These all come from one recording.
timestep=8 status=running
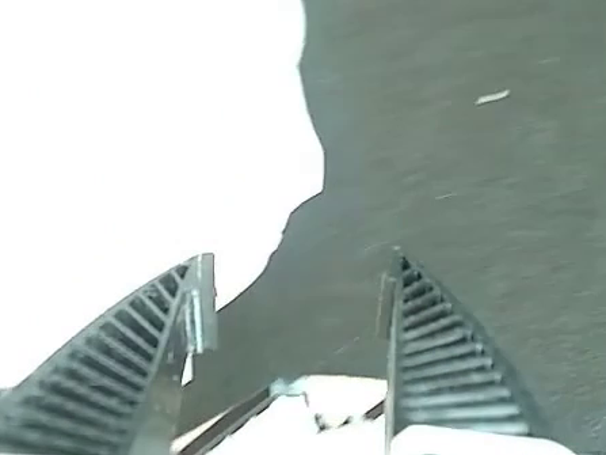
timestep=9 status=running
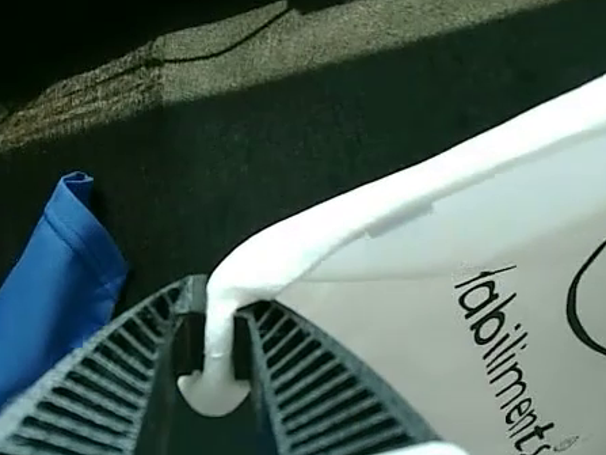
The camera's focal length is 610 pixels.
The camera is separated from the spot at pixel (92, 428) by 85 millimeters.
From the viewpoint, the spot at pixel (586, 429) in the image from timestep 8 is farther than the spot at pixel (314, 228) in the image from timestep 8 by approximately 95 millimeters.
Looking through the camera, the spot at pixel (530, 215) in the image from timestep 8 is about 203 millimeters away.
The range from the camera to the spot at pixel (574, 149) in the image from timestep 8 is 190 millimeters.
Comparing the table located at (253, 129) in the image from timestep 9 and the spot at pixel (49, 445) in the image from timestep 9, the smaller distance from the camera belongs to the spot at pixel (49, 445) in the image from timestep 9.
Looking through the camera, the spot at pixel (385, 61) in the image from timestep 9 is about 355 millimeters away.
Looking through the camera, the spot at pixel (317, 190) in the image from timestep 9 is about 342 millimeters away.
